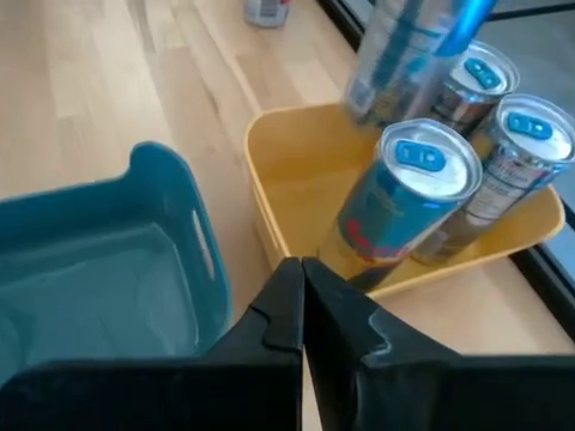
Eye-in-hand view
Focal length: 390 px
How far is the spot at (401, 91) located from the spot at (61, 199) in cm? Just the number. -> 22.3
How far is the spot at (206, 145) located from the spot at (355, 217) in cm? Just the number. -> 18.2
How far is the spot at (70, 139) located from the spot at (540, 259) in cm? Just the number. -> 41.4
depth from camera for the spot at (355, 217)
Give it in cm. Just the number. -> 22.8
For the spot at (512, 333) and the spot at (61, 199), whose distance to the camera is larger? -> spot at (512, 333)
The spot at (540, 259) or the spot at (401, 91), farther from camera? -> spot at (540, 259)
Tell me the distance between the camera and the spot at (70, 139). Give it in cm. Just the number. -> 33.0
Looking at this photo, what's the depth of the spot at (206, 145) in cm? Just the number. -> 35.4
